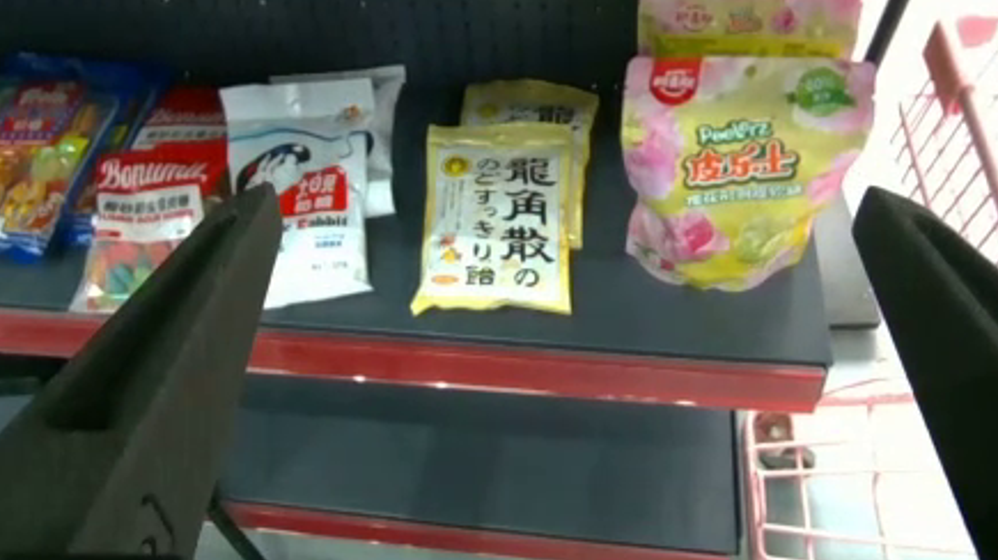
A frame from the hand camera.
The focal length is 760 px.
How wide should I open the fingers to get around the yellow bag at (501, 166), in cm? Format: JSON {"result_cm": 12.2}
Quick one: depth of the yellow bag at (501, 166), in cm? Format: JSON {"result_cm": 68.1}
